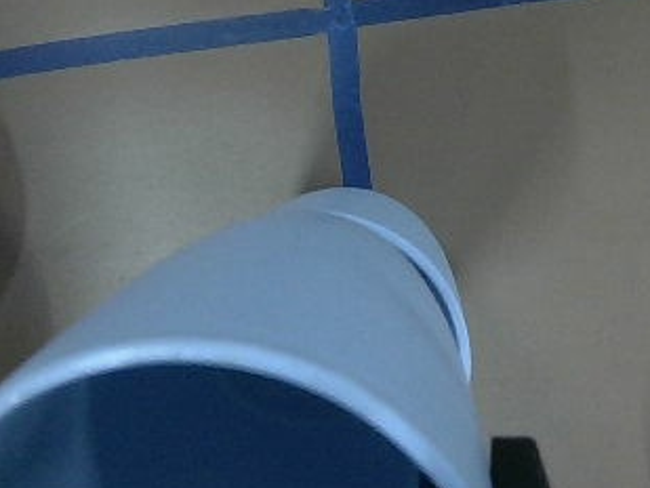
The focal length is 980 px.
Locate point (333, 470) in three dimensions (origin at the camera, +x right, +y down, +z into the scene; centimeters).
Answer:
(0.2, 4.7, 21.2)

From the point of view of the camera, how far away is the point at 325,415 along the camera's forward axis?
225 mm

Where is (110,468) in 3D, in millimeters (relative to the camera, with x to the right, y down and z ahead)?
(-39, 40, 186)

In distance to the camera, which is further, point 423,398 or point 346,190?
point 346,190

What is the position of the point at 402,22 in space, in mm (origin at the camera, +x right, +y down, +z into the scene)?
(27, -76, 330)

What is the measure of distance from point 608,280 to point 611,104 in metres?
0.063

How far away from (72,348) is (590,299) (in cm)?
24.3

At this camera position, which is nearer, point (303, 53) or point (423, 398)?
point (423, 398)

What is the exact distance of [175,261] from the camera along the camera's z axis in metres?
0.195

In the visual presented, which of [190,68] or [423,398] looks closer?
[423,398]

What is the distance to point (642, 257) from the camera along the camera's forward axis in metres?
0.338

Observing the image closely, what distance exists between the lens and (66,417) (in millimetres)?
174

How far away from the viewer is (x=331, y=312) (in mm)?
150

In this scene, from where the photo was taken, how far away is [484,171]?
1.108ft

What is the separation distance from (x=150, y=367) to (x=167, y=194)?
0.157m

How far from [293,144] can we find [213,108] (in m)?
0.031

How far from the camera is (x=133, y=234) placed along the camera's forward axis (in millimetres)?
357

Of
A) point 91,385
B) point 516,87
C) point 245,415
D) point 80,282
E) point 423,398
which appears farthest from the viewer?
point 80,282

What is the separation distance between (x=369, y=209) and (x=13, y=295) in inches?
5.44

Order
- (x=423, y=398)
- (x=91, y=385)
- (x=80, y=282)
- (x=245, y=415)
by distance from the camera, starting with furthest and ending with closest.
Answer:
(x=80, y=282), (x=245, y=415), (x=91, y=385), (x=423, y=398)

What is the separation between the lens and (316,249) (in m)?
0.196

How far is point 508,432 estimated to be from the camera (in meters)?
0.358

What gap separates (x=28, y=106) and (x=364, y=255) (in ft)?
0.611
